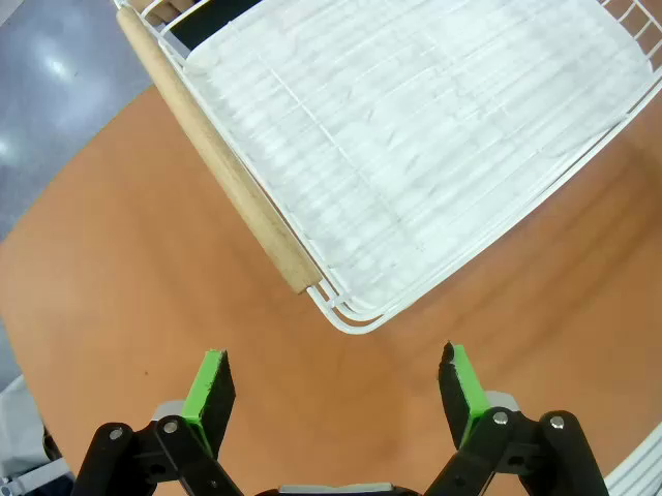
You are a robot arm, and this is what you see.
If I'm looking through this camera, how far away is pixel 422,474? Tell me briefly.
About 27.4 centimetres from the camera.
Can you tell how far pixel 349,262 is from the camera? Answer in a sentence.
That's 29.5 centimetres.
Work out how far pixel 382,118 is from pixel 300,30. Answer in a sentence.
They're about 13.1 centimetres apart.
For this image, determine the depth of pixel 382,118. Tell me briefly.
30.8 centimetres, roughly.
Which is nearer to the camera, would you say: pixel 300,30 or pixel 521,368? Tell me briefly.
Going with pixel 521,368.
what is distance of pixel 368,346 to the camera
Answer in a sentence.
Pixel 368,346 sits about 29.2 centimetres away.
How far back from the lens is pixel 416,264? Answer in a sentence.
It's about 29.1 centimetres away.
